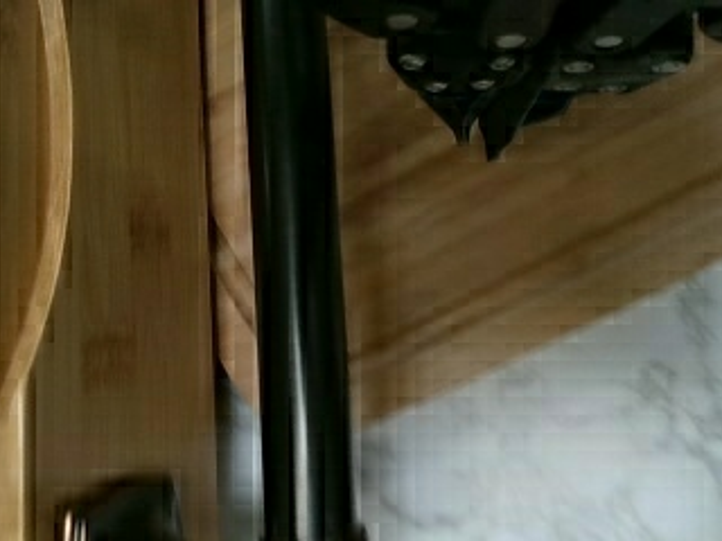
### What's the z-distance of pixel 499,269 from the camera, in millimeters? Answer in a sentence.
Measured from the camera, pixel 499,269 is 226 millimeters away.

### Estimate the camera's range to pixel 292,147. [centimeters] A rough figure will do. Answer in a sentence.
The depth of pixel 292,147 is 17 centimeters.

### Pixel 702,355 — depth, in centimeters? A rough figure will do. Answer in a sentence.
Pixel 702,355 has a depth from the camera of 22 centimeters.

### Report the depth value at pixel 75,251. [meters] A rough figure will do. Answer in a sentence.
From the viewpoint of this photo, pixel 75,251 is 0.17 meters away.

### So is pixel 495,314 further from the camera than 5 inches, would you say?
yep

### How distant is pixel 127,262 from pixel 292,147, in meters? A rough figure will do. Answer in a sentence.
Measured point to point, pixel 292,147 and pixel 127,262 are 0.06 meters apart.

